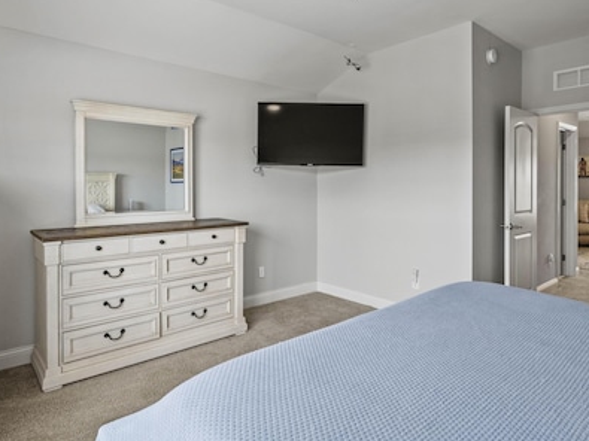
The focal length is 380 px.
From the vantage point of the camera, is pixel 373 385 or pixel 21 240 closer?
pixel 373 385

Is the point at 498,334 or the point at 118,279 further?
the point at 118,279

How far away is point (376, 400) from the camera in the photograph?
1.03m

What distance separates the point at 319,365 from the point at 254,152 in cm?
301

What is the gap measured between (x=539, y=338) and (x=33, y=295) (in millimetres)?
2918

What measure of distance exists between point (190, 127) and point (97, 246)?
1.43 m

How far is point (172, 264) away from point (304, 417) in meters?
2.13

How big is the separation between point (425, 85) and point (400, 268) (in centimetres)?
175

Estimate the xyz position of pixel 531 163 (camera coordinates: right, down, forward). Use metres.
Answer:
(2.26, -0.59, 4.04)

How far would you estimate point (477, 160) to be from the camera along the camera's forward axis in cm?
348

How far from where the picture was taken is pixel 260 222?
4031 millimetres

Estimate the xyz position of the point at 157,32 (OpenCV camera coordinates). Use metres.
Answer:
(-1.10, -1.50, 2.79)

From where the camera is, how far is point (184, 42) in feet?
9.86

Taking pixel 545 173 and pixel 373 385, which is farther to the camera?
pixel 545 173

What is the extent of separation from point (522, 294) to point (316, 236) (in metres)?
2.71

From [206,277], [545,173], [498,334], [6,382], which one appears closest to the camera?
[498,334]

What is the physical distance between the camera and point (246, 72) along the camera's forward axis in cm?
368

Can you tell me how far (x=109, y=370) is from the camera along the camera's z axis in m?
2.54

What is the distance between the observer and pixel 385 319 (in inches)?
62.5

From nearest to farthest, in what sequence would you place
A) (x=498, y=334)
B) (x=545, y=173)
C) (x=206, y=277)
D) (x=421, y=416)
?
1. (x=421, y=416)
2. (x=498, y=334)
3. (x=206, y=277)
4. (x=545, y=173)

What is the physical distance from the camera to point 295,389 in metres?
1.04

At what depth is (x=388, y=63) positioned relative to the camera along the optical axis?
12.7 ft

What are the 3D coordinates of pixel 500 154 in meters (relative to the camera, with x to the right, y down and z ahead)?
(1.86, -0.64, 3.79)
